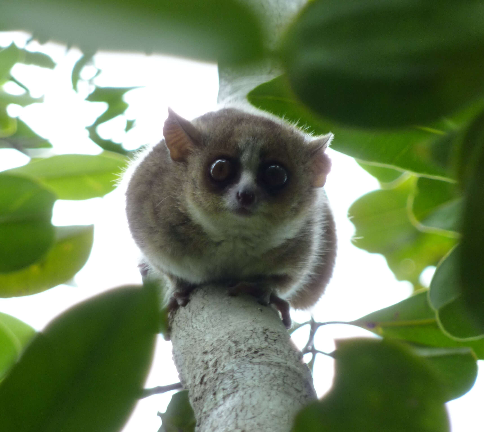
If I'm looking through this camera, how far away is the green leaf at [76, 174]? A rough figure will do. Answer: 35 centimeters.
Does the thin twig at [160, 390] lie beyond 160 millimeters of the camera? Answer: yep
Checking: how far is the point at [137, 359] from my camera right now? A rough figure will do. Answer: Approximately 18 centimeters.
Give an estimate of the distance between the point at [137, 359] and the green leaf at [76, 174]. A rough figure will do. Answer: Approximately 18 centimeters.
